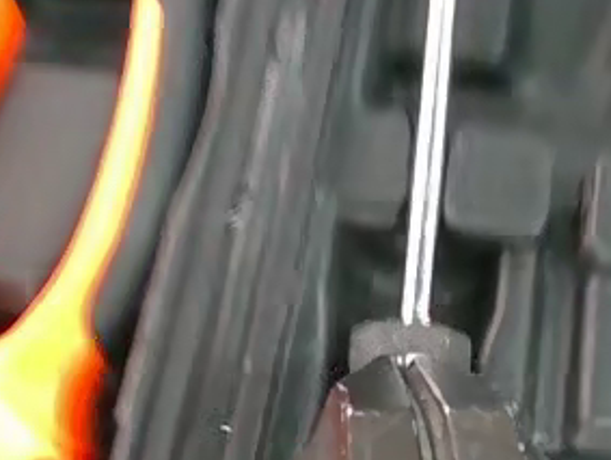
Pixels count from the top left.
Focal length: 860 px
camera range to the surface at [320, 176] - 134 millimeters
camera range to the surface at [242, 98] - 138 millimeters
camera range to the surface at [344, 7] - 146 millimeters
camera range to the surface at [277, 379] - 118 millimeters
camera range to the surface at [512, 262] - 129 millimeters
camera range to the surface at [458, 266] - 132 millimeters
